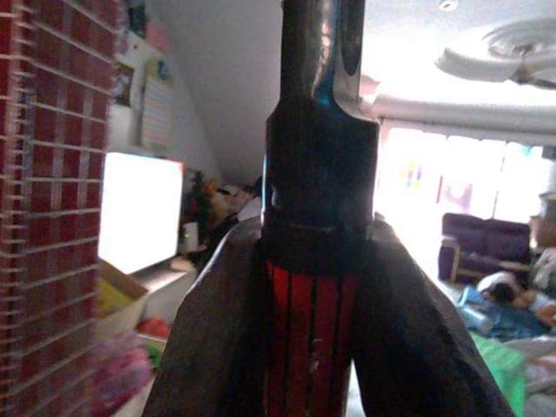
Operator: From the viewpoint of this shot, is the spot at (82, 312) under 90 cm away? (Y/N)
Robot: Y
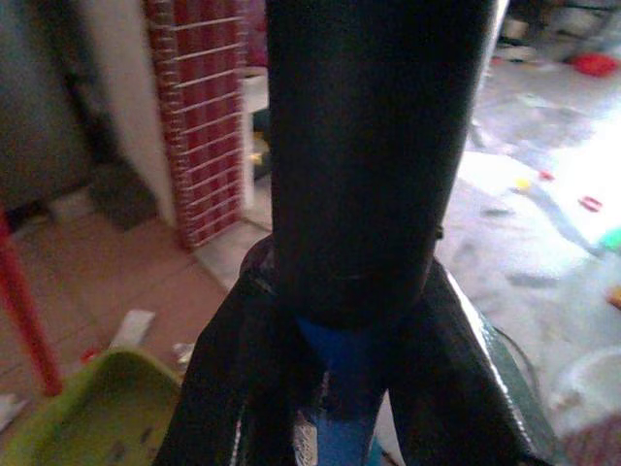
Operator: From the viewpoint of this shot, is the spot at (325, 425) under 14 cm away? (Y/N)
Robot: Y
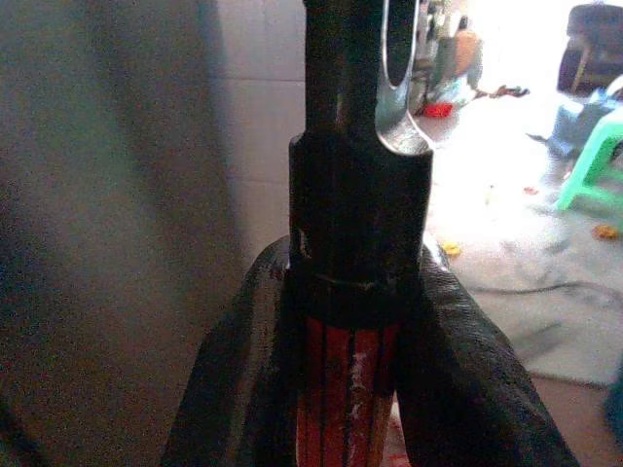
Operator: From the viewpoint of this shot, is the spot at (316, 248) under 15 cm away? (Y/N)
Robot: Y
